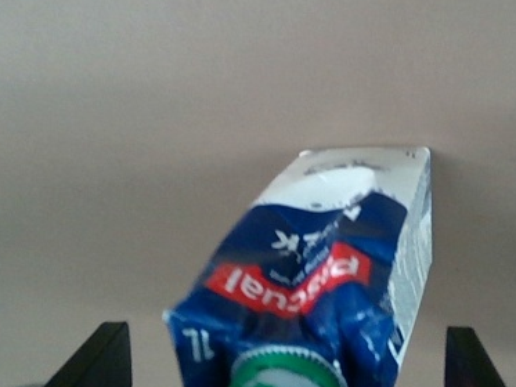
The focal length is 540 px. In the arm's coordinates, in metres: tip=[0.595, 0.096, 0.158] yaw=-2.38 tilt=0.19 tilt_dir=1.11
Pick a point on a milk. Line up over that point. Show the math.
Milk: pixel (318, 281)
Going straight down, the gripper lands at: (293, 339)
Offset right in the picture ≈ 0.009 m
Offset up in the picture ≈ 0.023 m
Picture right, in the arm's axes = (cos(yaw), sin(yaw)) = (cos(-2.38), sin(-2.38)) = (-0.724, -0.690)
Picture up, in the arm's axes = (-sin(yaw), cos(yaw)) = (0.690, -0.724)
Move = offset right × picture right + offset up × picture up = 0.009 × (-0.724, -0.690) + 0.023 × (0.690, -0.724) = (0.009, -0.023) m
Goal = tip + move = (0.595, 0.096) + (0.009, -0.023) = (0.604, 0.073) m
Length of the move = √(0.009² + (-0.023)²) = 0.025 m
Already lined up (within 0.02 m)? 0.025 ≥ 0.02, so no
